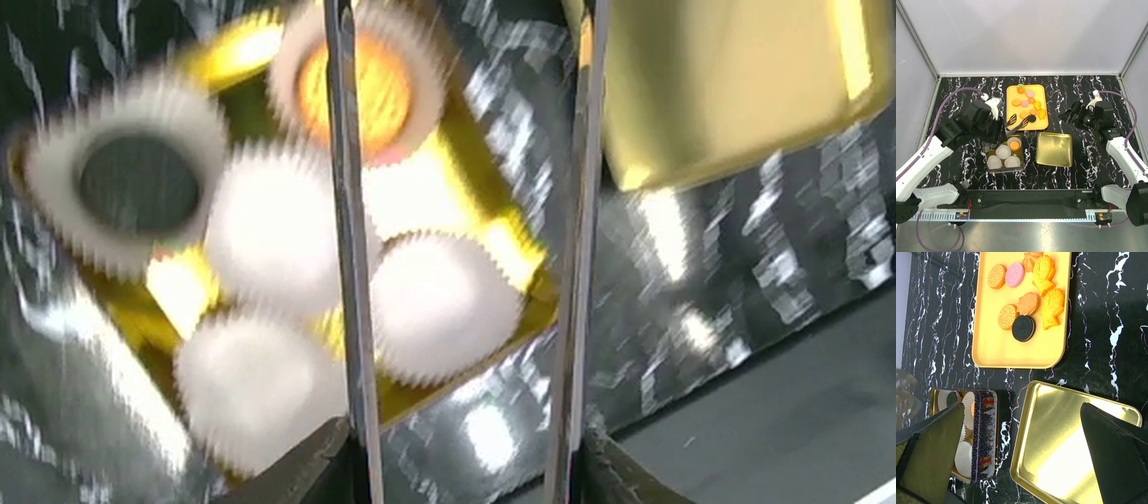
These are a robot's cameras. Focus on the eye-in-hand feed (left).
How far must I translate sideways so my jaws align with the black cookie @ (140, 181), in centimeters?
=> Around 13.9 centimeters to the left.
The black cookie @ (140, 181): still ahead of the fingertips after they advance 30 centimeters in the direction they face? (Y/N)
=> N
